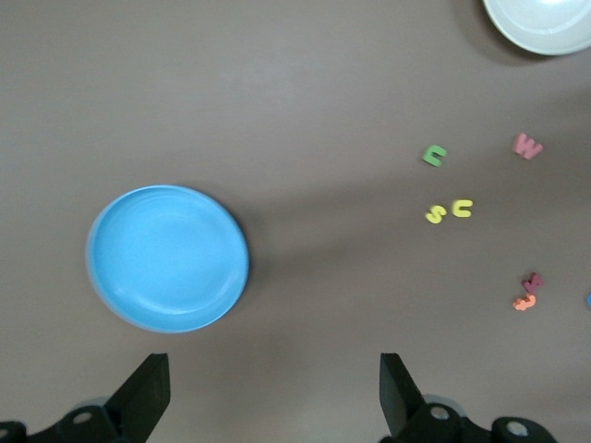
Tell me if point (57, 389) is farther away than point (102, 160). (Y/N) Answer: Y
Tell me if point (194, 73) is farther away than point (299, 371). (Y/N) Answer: N
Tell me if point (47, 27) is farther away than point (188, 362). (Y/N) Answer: N
